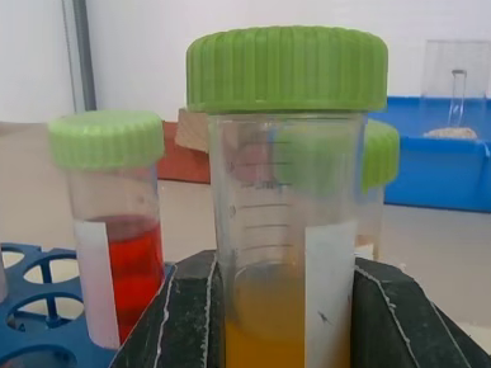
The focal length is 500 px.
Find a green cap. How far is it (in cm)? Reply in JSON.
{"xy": [273, 67], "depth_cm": 7.0}
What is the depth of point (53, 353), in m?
0.166
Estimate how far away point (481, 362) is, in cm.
6.3
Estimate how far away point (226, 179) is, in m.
0.080
